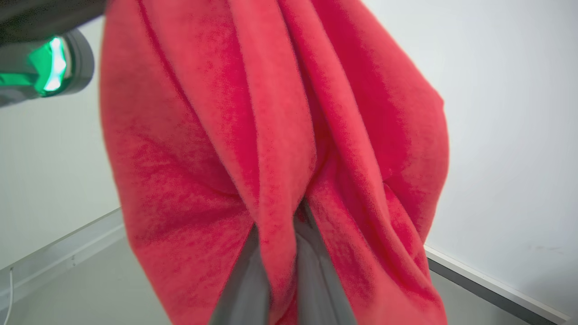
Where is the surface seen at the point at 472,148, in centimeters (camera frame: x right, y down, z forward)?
(35.1, -6.0, 39.9)

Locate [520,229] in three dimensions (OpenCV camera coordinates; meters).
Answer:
(0.461, 0.098, 0.404)

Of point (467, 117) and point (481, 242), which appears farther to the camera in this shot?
point (481, 242)

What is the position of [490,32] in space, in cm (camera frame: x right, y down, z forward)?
(31.2, -22.5, 31.0)

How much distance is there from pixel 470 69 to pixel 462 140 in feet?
0.41

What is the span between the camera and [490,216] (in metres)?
0.43

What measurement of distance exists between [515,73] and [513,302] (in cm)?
49.1

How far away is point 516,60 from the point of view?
306mm

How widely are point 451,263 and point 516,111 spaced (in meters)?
0.38

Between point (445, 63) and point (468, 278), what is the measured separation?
491mm

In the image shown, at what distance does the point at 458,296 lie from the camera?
1.593ft

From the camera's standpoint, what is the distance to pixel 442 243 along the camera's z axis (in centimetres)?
53.7

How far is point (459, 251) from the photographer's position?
51.5 cm

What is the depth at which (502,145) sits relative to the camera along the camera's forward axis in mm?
364

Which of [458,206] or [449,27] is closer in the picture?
[449,27]

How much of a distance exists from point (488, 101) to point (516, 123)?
2.22 inches

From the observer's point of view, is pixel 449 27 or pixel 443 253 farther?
pixel 443 253

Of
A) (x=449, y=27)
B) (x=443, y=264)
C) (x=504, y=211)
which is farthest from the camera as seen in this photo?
(x=443, y=264)

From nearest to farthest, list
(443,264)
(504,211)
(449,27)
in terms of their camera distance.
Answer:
(449,27) → (504,211) → (443,264)

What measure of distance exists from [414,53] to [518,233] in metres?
0.41

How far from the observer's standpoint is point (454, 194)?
0.46 m

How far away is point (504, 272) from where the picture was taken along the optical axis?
46.0 centimetres

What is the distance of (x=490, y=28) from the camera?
0.31 meters
